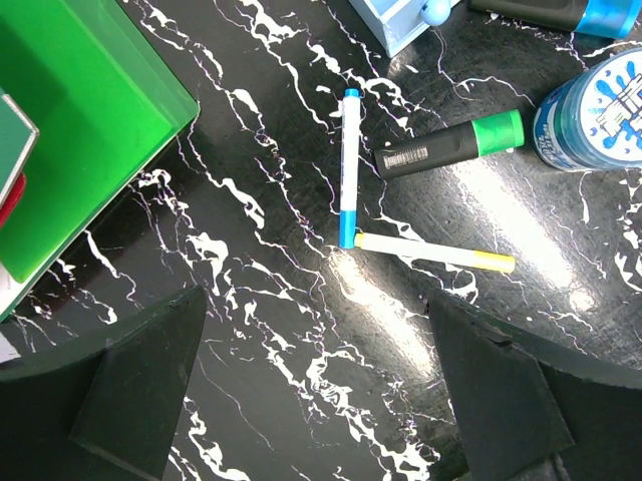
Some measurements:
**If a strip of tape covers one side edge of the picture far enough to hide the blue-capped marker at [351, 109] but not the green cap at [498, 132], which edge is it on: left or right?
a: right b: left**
b

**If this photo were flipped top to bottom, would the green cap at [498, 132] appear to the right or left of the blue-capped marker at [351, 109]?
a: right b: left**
a

